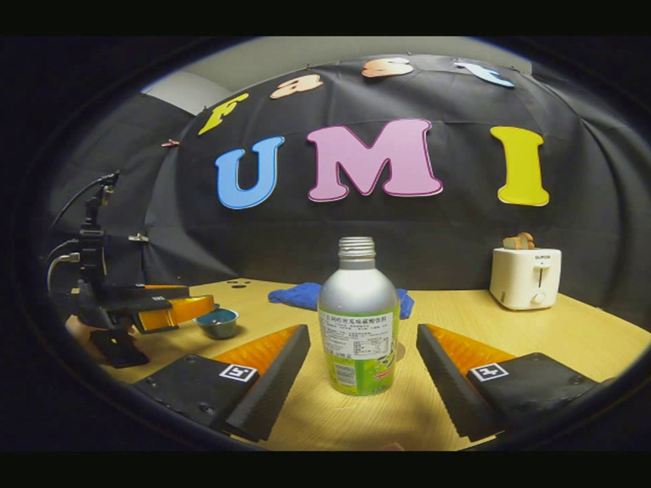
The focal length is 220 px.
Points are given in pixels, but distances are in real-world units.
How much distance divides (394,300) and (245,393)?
14.4 centimetres

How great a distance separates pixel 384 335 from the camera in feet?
0.543

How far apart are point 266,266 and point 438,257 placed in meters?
0.560

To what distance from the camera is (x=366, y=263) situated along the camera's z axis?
183 mm

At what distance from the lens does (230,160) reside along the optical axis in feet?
2.524

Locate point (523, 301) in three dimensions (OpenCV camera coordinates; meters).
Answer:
(0.399, 0.124, 0.307)

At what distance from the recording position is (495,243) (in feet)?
1.589

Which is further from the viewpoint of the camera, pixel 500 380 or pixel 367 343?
pixel 367 343

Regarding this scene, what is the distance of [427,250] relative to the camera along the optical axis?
56.2cm

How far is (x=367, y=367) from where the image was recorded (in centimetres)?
16.3

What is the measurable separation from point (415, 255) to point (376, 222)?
0.150 metres

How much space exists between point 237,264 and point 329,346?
0.734 m

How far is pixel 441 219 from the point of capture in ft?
1.765

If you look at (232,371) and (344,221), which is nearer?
(232,371)

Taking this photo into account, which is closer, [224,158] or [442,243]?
[442,243]

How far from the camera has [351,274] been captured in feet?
0.593

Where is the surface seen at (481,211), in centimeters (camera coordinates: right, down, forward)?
(41.2, -11.1, 49.2)
